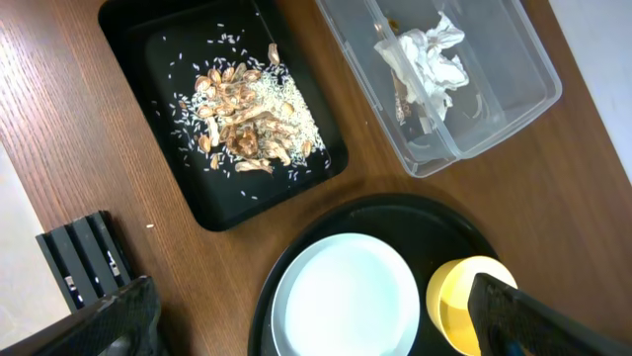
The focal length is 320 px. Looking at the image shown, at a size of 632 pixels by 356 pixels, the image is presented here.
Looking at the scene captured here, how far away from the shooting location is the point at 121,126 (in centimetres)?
35.4

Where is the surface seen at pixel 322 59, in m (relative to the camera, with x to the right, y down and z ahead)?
(0.007, -0.158, 0.427)

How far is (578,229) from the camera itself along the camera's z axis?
0.514 meters

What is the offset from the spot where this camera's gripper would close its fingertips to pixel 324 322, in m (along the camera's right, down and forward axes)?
(0.009, 0.140, 0.292)

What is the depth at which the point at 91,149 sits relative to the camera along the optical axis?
1.127ft

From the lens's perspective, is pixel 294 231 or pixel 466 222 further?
pixel 466 222

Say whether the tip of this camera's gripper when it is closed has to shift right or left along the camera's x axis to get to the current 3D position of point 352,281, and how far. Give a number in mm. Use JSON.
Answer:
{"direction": "right", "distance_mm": 44}

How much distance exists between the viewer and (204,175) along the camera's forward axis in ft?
1.217

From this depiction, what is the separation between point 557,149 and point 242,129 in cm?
50.2

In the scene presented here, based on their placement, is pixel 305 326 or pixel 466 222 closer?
pixel 305 326

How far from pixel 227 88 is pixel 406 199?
26.6 cm

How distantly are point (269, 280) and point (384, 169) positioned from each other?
20.6 centimetres

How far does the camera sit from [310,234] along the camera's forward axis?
1.273 feet

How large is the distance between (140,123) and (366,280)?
0.327m

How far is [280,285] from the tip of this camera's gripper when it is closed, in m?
0.288

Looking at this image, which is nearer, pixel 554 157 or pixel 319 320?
pixel 319 320

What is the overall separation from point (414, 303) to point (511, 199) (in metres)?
0.225

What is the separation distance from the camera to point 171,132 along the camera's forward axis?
0.365m

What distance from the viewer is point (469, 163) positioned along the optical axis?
1.547ft

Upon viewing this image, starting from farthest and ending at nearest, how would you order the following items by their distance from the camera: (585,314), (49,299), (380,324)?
(585,314)
(380,324)
(49,299)

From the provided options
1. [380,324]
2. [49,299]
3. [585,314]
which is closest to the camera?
[49,299]

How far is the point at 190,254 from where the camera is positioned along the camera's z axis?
14.13 inches

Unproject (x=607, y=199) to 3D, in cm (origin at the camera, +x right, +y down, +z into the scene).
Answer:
(49.2, 3.4, 53.8)

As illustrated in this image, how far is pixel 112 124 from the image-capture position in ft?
1.153

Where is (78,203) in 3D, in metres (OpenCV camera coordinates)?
(-0.253, 0.026, 0.336)

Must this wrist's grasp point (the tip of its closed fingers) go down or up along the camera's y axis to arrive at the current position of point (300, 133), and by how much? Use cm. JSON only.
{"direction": "up", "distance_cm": 9.1}

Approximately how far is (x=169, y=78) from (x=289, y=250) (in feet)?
0.801
